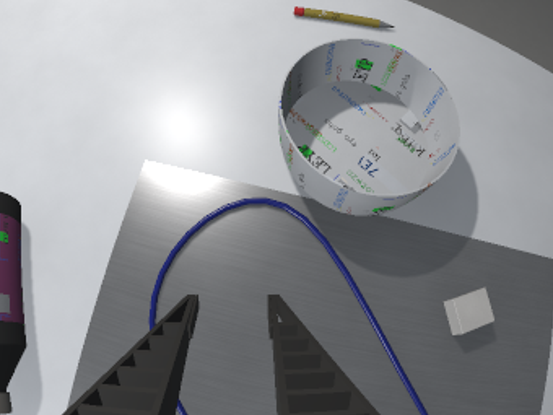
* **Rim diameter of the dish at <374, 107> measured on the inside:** 11.7 centimeters
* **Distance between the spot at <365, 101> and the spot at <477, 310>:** 17.1 centimeters
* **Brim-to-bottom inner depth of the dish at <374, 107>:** 4.5 centimeters
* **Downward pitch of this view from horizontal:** 70°
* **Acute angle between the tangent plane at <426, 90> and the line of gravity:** 3°
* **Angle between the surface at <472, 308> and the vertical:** 90°
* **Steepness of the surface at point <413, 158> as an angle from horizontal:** 0°
